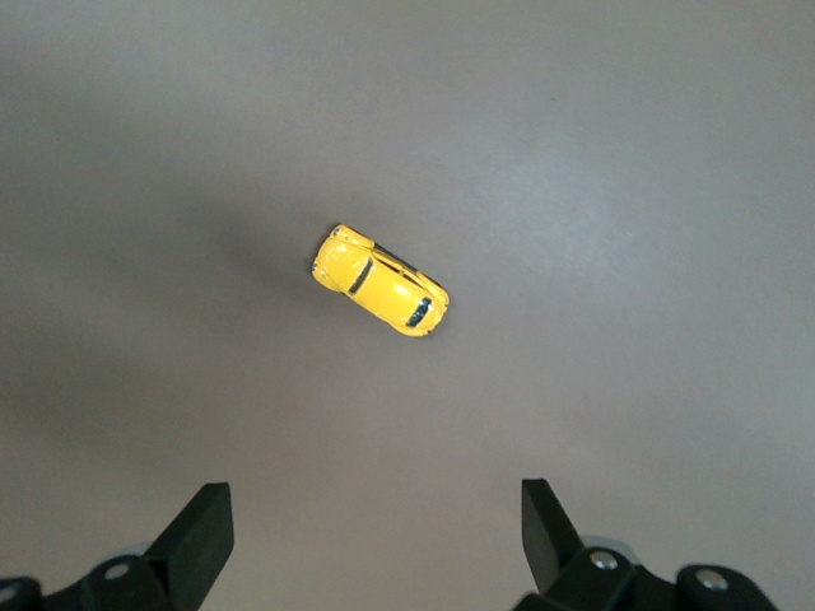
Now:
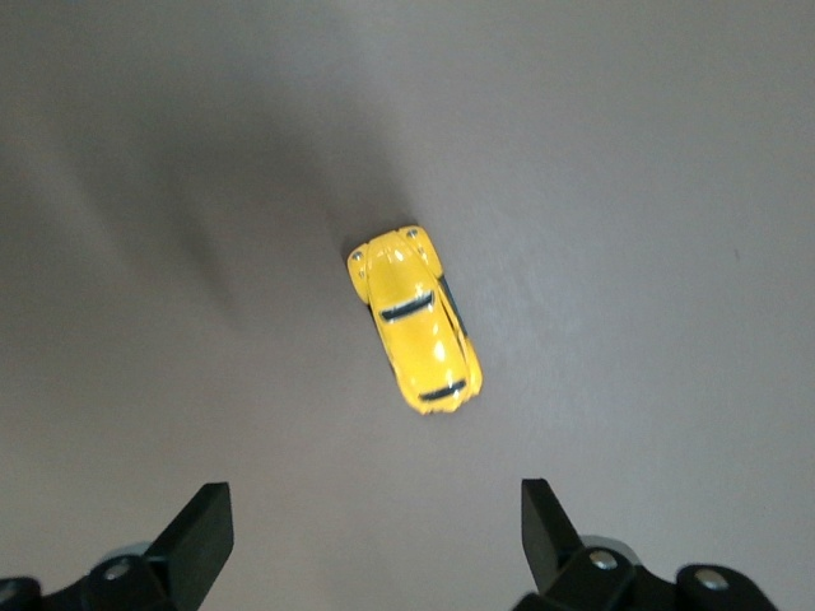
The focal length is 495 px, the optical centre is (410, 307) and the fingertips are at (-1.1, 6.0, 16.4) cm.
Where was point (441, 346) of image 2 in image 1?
[398, 286]
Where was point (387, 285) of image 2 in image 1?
[342, 273]
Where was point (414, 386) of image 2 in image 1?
[401, 321]
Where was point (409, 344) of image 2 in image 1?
[377, 297]
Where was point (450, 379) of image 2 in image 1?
[419, 301]
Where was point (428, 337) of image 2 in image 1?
[385, 286]
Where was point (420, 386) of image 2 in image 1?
[404, 317]
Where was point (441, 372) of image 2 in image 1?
[411, 301]
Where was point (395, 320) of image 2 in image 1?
[359, 289]
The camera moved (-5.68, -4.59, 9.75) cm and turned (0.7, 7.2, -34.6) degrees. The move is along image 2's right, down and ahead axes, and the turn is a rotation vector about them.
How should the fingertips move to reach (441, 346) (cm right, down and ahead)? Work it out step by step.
In image 1: (398, 286)
Lens distortion: small
Corrected for the turn = (398, 286) rotated by (-0.7, -7.2, 34.6) degrees = (351, 270)
Disparity in x = 351 - 441 = -90 px
Pixels from centre = 351 - 410 = -59 px
Depth = (focal length * move right - pixels from centre * move ahead) / disparity = (495 * (-5.68) - (-59) * 9.75) / (-90) = (-2811.6 - (-575.25)) / (-90) = -2236.35 / (-90) = 24.8 cm
Right of the camera = (x - centre x) * depth / focal length = (441 - 410) * 24.8 / 495 = 1.6 cm
Down from the camera = (y - centre y) * depth / focal length = (346 - 307) * 24.8 / 495 = 2.0 cm
From the fingertips = (right, down, depth) - fingertips = (1.6, 2.0, 24.8) - (-1.1, 6.0, 16.4) = (2.7, -4.0, 8.4) cm
Between the fingers? no
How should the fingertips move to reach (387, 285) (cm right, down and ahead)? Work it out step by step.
In image 1: (342, 273)
Lens distortion: small
Corrected for the turn = (342, 273) rotated by (-0.7, -7.2, 34.6) degrees = (312, 226)
Disparity in x = 312 - 387 = -75 px
Pixels from centre = 312 - 410 = -98 px
Depth = (focal length * move right - pixels from centre * move ahead) / disparity = (495 * (-5.68) - (-98) * 9.75) / (-75) = (-2811.6 - (-955.5)) / (-75) = -1856.1 / (-75) = 24.7 cm
Right of the camera = (x - centre x) * depth / focal length = (387 - 410) * 24.7 / 495 = -1.1 cm
Down from the camera = (y - centre y) * depth / focal length = (285 - 307) * 24.7 / 495 = -1.1 cm
From the fingertips = (right, down, depth) - fingertips = (-1.1, -1.1, 24.7) - (-1.1, 6.0, 16.4) = (0.0, -7.1, 8.3) cm
Between the fingers? no
